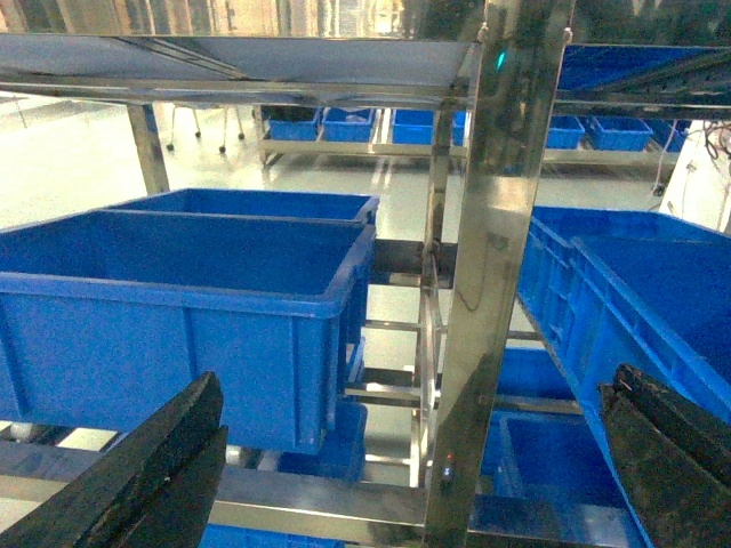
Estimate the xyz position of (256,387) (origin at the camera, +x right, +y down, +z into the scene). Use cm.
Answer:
(-11.4, 9.5, 43.8)

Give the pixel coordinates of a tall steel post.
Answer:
(492, 275)

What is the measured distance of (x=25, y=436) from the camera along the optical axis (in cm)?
49.0

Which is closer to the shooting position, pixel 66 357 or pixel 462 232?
pixel 462 232

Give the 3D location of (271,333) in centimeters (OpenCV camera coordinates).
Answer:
(-9.4, 4.2, 41.3)

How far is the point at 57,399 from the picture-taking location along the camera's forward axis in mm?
477

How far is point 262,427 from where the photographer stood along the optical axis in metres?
0.46

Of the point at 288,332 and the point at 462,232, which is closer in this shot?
the point at 462,232

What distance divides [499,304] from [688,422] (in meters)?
0.20

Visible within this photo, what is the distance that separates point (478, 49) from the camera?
0.22 m

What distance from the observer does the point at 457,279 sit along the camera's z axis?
0.894 ft

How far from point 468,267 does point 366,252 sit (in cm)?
30.8

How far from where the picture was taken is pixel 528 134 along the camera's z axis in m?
0.23

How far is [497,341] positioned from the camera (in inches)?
11.51

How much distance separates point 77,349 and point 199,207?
0.70 meters

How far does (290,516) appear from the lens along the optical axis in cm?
42.0

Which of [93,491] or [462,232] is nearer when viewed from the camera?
[93,491]

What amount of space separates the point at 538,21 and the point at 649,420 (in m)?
0.19
